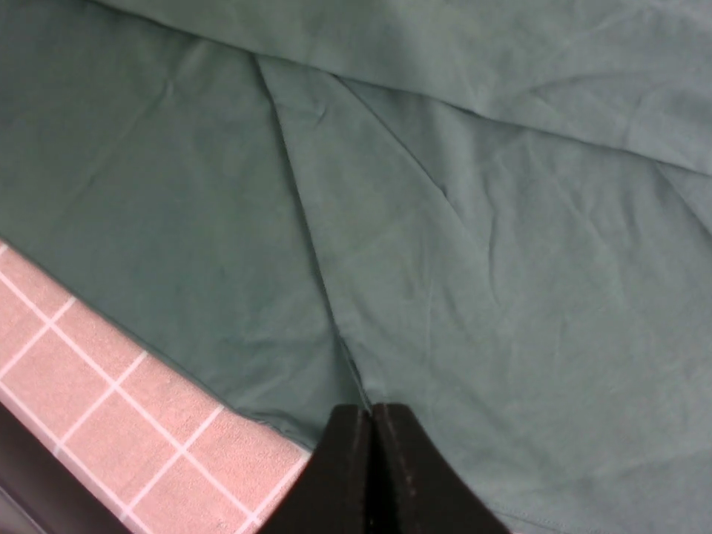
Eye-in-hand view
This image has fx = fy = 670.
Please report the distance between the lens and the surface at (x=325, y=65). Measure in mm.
368

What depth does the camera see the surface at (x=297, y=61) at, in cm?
36.9

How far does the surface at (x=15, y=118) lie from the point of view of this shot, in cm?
37.3

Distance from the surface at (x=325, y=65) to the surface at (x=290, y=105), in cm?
2.9

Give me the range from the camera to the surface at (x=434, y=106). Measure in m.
0.361

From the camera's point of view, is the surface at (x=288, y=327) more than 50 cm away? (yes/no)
No

